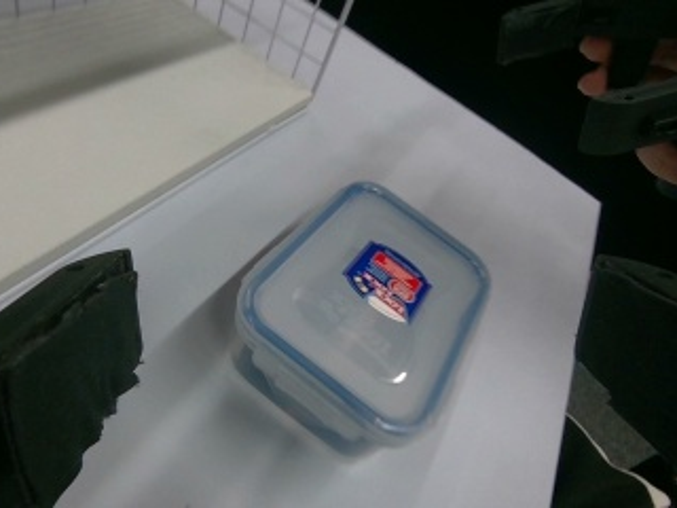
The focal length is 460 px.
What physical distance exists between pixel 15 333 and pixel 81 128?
22.2 cm

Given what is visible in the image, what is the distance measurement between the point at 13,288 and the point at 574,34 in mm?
288

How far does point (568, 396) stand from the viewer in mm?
285

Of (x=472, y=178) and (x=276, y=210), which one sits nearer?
(x=276, y=210)

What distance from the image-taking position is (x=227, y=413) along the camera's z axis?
0.647ft

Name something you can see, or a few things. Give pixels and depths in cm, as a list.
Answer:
- container (364, 312): 19.5 cm

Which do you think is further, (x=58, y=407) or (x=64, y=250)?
(x=64, y=250)

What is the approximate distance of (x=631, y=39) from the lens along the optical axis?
228 millimetres

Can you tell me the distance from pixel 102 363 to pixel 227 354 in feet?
0.466

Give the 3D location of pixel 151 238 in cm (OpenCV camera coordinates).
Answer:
(-9.8, -0.8, 23.5)

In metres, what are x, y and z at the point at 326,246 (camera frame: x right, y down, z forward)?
(-0.006, -0.003, 0.210)

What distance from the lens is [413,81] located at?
47.3 cm

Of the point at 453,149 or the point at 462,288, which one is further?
the point at 453,149

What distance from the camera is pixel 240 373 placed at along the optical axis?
21.1 cm

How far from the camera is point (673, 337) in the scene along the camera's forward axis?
73 mm

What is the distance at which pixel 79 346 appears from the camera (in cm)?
6.9

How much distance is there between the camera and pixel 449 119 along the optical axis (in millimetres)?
450

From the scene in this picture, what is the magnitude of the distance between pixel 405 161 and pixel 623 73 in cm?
16.4
